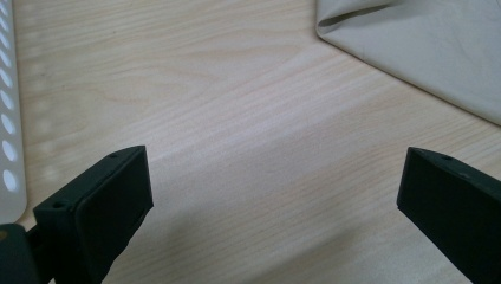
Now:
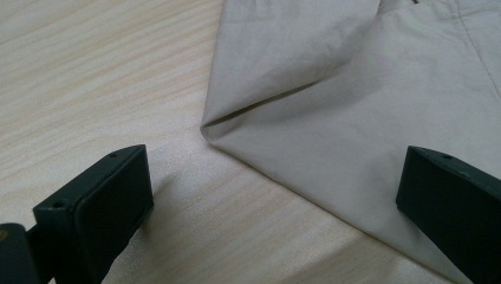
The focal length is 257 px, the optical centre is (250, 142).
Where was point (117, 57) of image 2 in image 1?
out of view
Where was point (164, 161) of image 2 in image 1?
[289, 44]
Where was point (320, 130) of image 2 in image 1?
[389, 35]
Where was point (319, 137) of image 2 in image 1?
[389, 38]
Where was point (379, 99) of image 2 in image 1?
[428, 22]
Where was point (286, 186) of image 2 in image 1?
[369, 61]
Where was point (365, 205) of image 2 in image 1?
[420, 74]
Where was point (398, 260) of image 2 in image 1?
[441, 103]
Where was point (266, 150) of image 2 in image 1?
[356, 42]
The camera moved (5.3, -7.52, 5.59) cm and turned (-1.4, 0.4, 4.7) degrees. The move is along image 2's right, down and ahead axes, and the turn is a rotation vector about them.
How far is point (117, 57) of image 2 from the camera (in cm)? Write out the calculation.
Same point in image 1: out of view, so can't triangulate
Depth by eye ~ 12.8 cm
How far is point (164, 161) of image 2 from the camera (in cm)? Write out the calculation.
Same point in image 1: (289, 44)
Lens distortion: small
With the camera's turn undone = (289, 44) rotated by (1.4, -0.4, -4.7) degrees = (279, 34)
Parallax in y = 34 - 161 = -127 px
Pixels from centre = 34 - 142 = -108 px
Depth = (focal length * move down - pixels from centre * move ahead) / parallax = (257 * (-7.52) - (-108) * 5.59) / (-127) = (-1932.64 - (-603.72)) / (-127) = -1328.92 / (-127) = 10.5 cm
